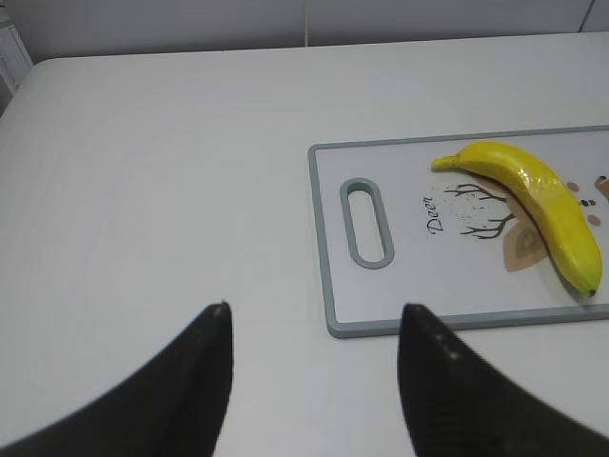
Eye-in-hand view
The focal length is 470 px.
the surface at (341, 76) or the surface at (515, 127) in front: surface at (515, 127)
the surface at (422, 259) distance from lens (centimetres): 40.8
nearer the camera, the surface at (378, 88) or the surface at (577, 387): surface at (577, 387)
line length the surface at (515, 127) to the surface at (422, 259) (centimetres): 22.9
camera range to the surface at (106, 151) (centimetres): 52.8
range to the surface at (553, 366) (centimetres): 35.0
